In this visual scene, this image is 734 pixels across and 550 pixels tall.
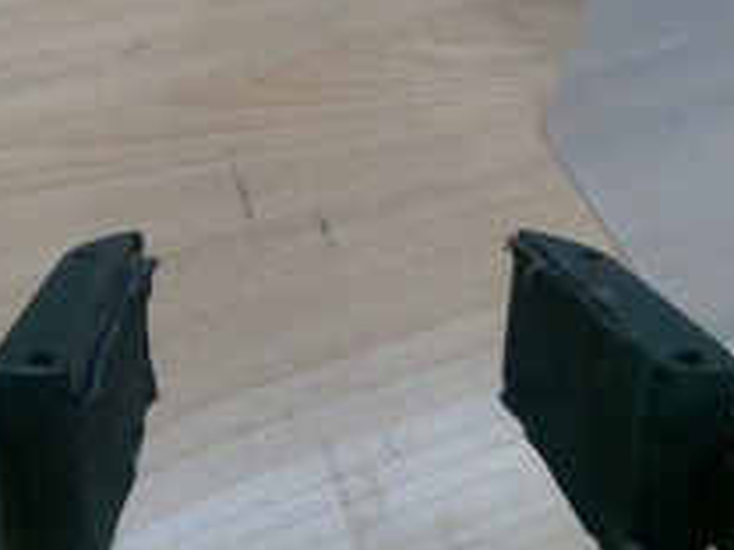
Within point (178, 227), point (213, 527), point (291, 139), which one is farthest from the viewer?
point (291, 139)

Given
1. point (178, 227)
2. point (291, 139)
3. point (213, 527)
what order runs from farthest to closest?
1. point (291, 139)
2. point (178, 227)
3. point (213, 527)

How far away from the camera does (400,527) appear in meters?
0.194

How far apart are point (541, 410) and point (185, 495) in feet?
0.395

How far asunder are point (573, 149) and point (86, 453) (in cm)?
20.6

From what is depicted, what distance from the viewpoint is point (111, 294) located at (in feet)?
0.276

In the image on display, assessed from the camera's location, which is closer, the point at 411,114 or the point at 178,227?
the point at 178,227

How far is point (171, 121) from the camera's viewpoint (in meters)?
0.248

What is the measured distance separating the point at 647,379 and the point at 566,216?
6.79 inches

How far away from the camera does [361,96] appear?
0.261m

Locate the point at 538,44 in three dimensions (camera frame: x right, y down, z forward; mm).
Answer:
(60, -82, 280)

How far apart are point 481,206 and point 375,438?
8.2 cm

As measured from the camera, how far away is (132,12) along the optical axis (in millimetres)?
271

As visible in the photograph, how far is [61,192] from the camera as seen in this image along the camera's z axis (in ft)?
0.756

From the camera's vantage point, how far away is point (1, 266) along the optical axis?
215 millimetres

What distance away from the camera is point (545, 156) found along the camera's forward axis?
25.5 cm

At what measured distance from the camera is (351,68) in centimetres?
26.7

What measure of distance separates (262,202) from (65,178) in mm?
64

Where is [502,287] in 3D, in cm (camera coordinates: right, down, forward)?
(3.8, 0.3, 23.0)

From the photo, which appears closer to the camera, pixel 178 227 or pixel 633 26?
pixel 633 26

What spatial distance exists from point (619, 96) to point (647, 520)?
0.527 feet

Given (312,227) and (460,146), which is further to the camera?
(460,146)

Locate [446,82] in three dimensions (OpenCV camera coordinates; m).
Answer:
(0.026, -0.066, 0.268)
